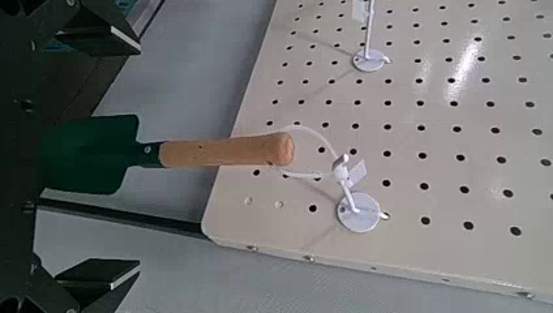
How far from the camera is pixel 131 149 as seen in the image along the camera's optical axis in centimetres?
19.6

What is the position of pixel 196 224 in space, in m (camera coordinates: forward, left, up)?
(0.260, 0.075, -0.062)

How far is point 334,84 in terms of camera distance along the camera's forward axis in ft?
0.992

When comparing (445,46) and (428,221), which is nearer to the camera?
(428,221)

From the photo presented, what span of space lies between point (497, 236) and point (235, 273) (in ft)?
0.684

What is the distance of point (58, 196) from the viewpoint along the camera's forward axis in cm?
35.0

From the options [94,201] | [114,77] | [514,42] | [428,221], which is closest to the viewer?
[428,221]

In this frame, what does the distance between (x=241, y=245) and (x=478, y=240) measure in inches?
7.13

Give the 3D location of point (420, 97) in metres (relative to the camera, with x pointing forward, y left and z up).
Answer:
(0.271, -0.138, 0.059)

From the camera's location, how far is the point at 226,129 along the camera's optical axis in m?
0.342

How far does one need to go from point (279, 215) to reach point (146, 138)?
0.224 m

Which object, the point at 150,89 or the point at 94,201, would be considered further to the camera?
the point at 150,89

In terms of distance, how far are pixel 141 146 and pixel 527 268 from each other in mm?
272

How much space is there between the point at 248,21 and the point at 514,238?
0.428m

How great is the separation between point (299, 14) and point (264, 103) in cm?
15.8

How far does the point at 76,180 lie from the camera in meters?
0.201

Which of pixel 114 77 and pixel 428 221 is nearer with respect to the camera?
pixel 428 221

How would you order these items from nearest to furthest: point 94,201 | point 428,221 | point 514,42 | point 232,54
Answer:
point 428,221 → point 514,42 → point 94,201 → point 232,54

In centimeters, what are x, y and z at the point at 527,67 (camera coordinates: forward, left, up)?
(26.2, -23.4, 8.6)

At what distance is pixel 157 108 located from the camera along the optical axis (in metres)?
0.391

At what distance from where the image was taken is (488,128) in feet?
0.788

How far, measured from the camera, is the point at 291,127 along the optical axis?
0.930 feet

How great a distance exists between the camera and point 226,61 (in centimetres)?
40.7
